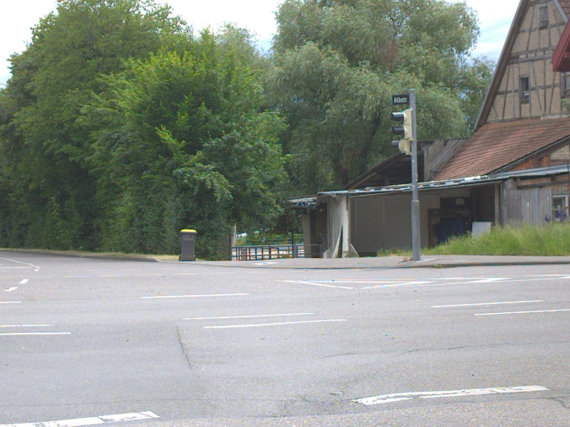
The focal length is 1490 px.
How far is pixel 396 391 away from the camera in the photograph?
11021 millimetres

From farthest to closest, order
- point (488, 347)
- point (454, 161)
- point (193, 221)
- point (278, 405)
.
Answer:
point (454, 161)
point (193, 221)
point (488, 347)
point (278, 405)

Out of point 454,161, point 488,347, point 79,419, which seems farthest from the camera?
point 454,161

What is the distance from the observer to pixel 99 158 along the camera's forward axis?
66.7 metres

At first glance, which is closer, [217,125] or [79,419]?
[79,419]

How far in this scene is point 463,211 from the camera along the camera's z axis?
5226 centimetres

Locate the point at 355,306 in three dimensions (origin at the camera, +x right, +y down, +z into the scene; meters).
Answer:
(0.86, 1.12, 18.20)

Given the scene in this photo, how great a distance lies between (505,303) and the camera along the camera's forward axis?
18.0 m

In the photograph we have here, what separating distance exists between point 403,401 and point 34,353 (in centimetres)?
445

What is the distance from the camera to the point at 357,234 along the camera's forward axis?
156ft

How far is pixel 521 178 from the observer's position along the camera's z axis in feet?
161

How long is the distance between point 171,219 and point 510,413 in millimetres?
42060

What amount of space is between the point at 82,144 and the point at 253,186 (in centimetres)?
2144

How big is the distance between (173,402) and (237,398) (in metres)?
0.63

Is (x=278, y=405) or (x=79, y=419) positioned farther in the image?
(x=278, y=405)

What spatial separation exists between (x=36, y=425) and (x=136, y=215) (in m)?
53.1

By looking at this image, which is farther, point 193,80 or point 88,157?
point 88,157

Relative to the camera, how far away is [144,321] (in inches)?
644

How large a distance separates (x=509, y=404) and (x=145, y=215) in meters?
51.2

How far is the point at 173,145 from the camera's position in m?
49.0

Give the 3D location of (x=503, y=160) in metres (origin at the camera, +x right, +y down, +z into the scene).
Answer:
(8.16, -1.99, 56.10)

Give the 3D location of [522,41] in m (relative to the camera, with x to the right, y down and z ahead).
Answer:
(9.64, -6.95, 60.79)

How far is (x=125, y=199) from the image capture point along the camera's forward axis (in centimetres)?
6938
